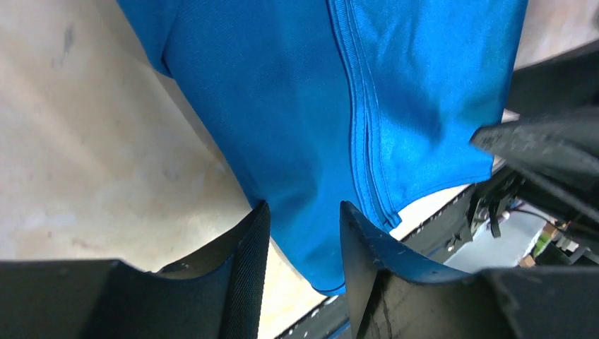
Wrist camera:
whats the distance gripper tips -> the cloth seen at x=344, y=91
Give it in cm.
5.9 cm
